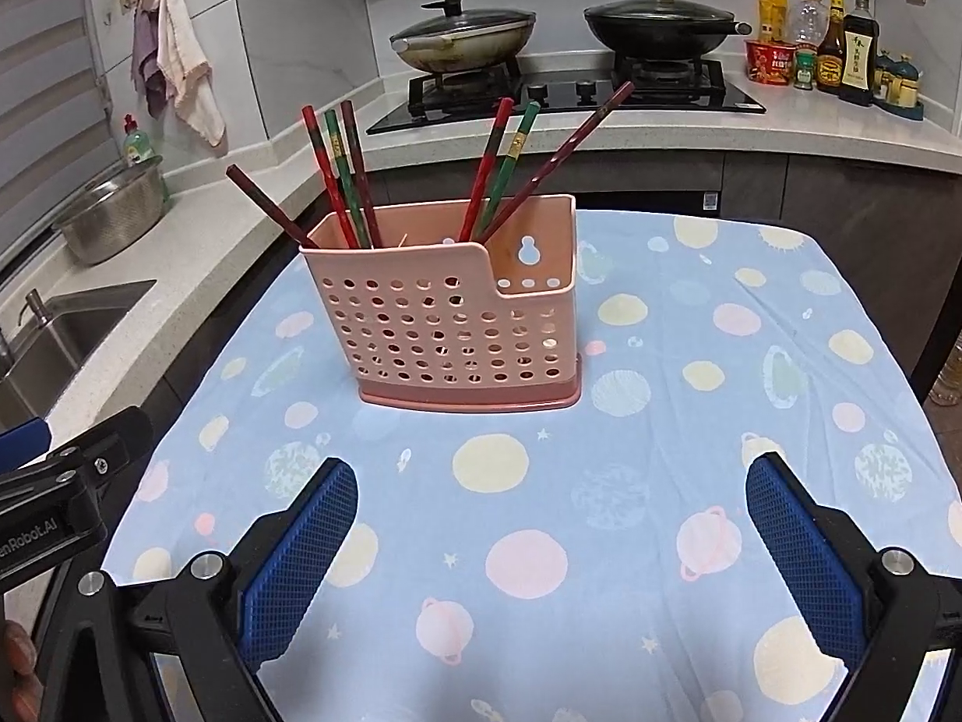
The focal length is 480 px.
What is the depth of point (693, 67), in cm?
89.7
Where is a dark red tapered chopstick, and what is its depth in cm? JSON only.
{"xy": [236, 175], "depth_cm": 24.5}
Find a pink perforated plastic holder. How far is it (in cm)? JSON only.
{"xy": [439, 323], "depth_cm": 31.6}
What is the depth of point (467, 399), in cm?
36.4
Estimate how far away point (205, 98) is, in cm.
66.6
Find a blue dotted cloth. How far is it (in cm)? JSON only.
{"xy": [551, 615], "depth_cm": 24.1}
